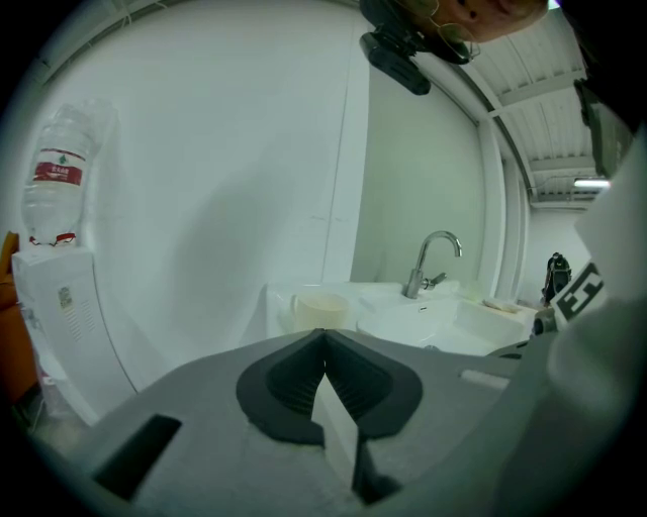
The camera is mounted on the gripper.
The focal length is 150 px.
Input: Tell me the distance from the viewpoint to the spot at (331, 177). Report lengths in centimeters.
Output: Estimated at 42.1 centimeters.
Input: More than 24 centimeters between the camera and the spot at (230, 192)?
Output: yes
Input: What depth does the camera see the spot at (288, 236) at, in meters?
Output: Close to 0.412 meters.
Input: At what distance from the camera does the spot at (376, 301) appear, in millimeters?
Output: 457 millimeters or so.
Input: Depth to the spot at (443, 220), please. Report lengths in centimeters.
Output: 83.2 centimeters or so.
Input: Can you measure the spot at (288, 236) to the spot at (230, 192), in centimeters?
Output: They're about 20.0 centimeters apart.
